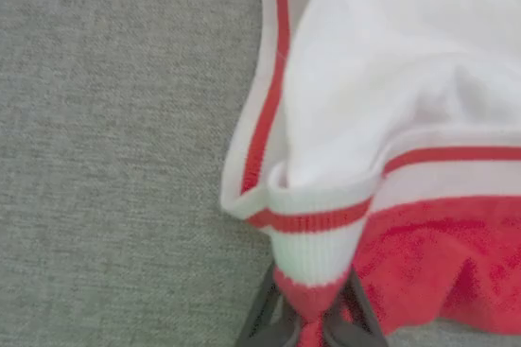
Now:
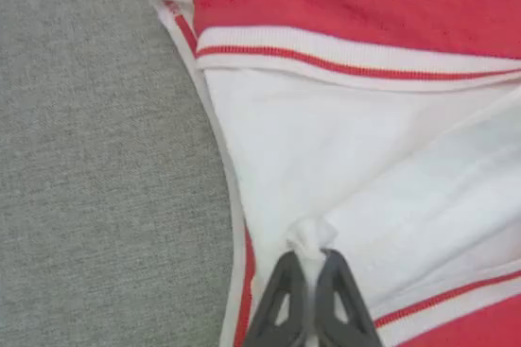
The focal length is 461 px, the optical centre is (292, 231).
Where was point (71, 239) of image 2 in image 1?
out of view
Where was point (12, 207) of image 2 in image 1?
out of view
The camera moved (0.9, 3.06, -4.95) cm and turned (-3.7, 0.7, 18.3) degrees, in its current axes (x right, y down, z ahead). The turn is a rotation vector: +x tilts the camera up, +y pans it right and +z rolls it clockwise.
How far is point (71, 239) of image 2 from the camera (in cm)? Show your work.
Match in image 1: out of view, so can't triangulate
Depth ≈ 16.1 cm
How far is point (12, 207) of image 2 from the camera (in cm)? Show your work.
Match in image 1: out of view, so can't triangulate
Depth ≈ 16.2 cm
